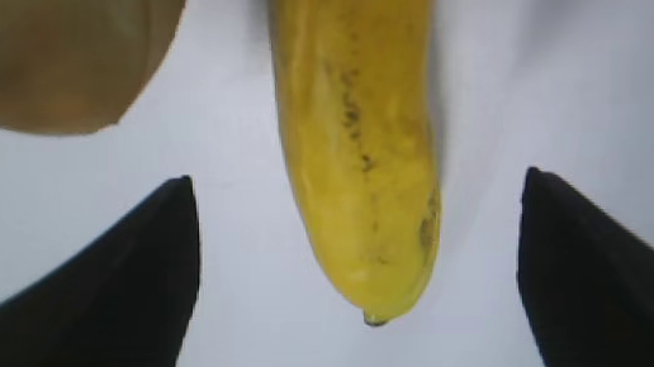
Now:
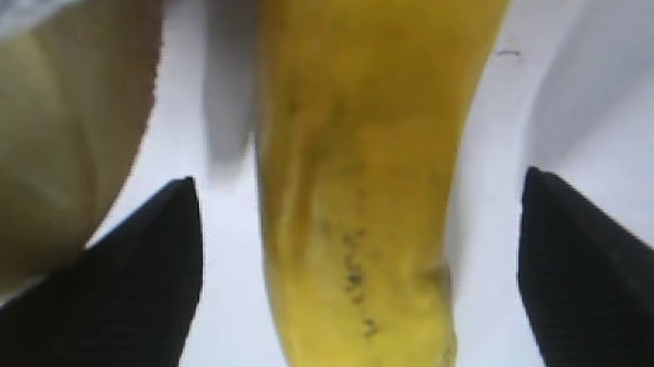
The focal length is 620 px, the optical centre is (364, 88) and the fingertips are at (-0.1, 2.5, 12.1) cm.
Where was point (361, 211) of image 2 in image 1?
[354, 52]
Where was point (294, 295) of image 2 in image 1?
[304, 133]
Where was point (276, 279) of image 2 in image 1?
[289, 121]
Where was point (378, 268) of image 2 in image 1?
[370, 107]
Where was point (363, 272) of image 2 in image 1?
[358, 109]
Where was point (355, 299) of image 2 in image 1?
[353, 134]
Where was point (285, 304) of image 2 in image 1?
[297, 143]
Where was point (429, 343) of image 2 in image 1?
[415, 185]
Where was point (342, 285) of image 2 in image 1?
[342, 121]
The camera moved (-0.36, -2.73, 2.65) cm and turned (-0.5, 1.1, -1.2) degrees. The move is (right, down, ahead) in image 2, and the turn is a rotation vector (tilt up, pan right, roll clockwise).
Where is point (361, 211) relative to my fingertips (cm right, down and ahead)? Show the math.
In image 1: (354, 52)
Lens distortion: small
Corrected for the turn = (354, 52) rotated by (0.5, -1.1, 1.2) degrees = (343, 46)
Parallax in y = 46 − 211 = -165 px
Pixels from centre = 46 − 88 = -42 px
Depth = (focal length × move down − pixels from centre × move ahead) ÷ parallax = (620 × (-2.73) − (-42) × 2.65) ÷ (-165) = (-1692.6 − (-111.3)) ÷ (-165) = -1581.3 ÷ (-165) = 9.6 cm
Right of the camera = (x − centre x) × depth ÷ focal length = (361 − 364) × 9.6 ÷ 620 = 0.0 cm
Down from the camera = (y − centre y) × depth ÷ focal length = (211 − 88) × 9.6 ÷ 620 = 1.9 cm
From the fingertips = (right, down, depth) − fingertips = (0.0, 1.9, 9.6) − (-0.1, 2.5, 12.1) = (0.1, -0.6, -2.5) cm
Between the fingers? maybe
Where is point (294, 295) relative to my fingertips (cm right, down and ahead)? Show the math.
In image 1: (304, 133)
Lens distortion: small
Corrected for the turn = (304, 133) rotated by (0.5, -1.1, 1.2) degrees = (291, 126)
Parallax in y = 126 − 295 = -169 px
Pixels from centre = 126 − 88 = 38 px
Depth = (focal length × move down − pixels from centre × move ahead) ÷ parallax = (620 × (-2.73) − 38 × 2.65) ÷ (-169) = (-1692.6 − 100.7) ÷ (-169) = -1793.3 ÷ (-169) = 10.6 cm
Right of the camera = (x − centre x) × depth ÷ focal length = (294 − 364) × 10.6 ÷ 620 = -1.2 cm
Down from the camera = (y − centre y) × depth ÷ focal length = (295 − 88) × 10.6 ÷ 620 = 3.5 cm
From the fingertips = (right, down, depth) − fingertips = (-1.2, 3.5, 10.6) − (-0.1, 2.5, 12.1) = (-1.1, 1.0, -1.5) cm
Between the fingers? yes
